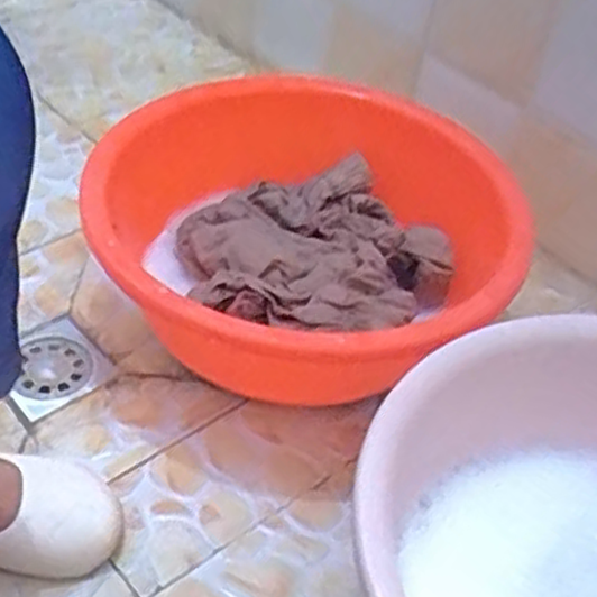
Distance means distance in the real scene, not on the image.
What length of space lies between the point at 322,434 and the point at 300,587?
0.499 feet

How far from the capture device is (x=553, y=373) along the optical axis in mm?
692

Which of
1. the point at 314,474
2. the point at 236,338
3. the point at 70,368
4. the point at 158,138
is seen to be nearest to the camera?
the point at 236,338

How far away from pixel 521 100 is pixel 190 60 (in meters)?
0.526

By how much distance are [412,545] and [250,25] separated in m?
0.851

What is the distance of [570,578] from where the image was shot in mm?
615

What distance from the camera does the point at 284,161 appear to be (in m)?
0.925

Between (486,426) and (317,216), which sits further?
(317,216)

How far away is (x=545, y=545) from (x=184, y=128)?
54.9 centimetres

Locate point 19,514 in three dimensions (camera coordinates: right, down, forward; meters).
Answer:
(-0.208, 0.161, 0.610)

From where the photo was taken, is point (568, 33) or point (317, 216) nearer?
point (568, 33)

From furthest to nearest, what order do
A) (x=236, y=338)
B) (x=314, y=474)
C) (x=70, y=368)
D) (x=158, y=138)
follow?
(x=158, y=138)
(x=70, y=368)
(x=314, y=474)
(x=236, y=338)

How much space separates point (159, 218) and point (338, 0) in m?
0.393

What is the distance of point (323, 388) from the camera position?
0.703m

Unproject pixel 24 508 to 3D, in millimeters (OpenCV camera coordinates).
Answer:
(-207, 159, 617)

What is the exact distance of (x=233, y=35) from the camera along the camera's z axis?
1.265 m

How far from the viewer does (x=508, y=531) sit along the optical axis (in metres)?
0.640

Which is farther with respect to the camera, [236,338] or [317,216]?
[317,216]

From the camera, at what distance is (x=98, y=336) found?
0.828 m

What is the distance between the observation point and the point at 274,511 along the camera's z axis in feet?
2.254

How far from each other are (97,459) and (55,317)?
0.652 ft

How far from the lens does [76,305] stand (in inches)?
33.67

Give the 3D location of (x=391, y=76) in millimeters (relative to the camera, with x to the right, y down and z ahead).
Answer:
(116, -278, 1073)
